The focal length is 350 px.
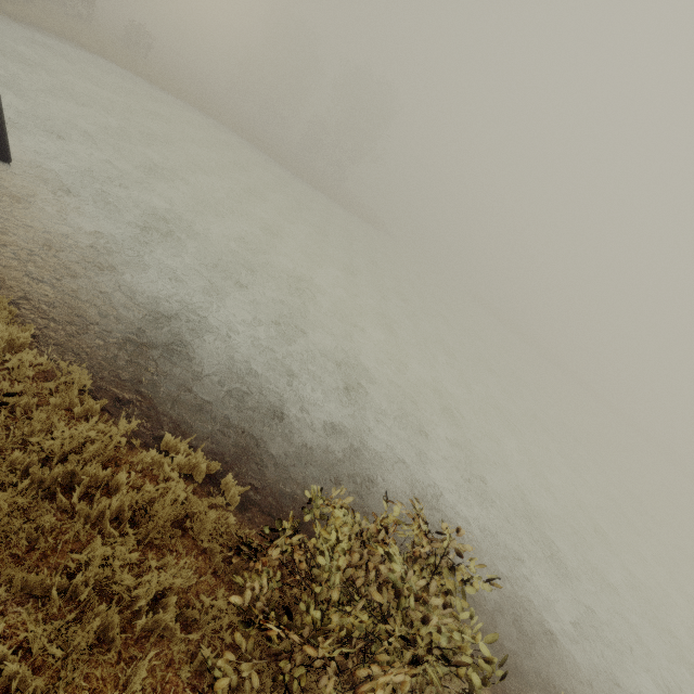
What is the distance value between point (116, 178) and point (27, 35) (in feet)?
45.2

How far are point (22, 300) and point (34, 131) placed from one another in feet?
26.7

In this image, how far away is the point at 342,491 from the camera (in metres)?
3.88

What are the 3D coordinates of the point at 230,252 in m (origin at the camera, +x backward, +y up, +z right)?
(-12.29, 3.36, -4.13)

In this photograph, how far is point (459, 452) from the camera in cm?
1123

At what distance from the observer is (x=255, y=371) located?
7859 mm

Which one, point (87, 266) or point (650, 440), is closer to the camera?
point (87, 266)

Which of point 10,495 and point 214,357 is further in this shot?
point 214,357

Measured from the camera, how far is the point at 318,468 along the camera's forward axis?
668cm

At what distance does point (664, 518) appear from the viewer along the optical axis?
2297 centimetres

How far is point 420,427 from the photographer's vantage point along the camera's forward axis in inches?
427

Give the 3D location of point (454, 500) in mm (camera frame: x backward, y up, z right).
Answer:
(-8812, -3897, 2740)

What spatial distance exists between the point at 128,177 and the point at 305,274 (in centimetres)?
714

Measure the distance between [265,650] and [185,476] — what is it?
7.63ft

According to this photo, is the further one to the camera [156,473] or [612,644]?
[612,644]

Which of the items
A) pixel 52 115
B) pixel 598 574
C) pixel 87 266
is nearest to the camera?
pixel 87 266

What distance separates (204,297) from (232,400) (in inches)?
139

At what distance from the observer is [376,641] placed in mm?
3141

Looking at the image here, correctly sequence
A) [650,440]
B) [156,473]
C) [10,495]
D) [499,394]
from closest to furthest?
1. [10,495]
2. [156,473]
3. [499,394]
4. [650,440]

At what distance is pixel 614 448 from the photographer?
31906 mm

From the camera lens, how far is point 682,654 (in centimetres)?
1020
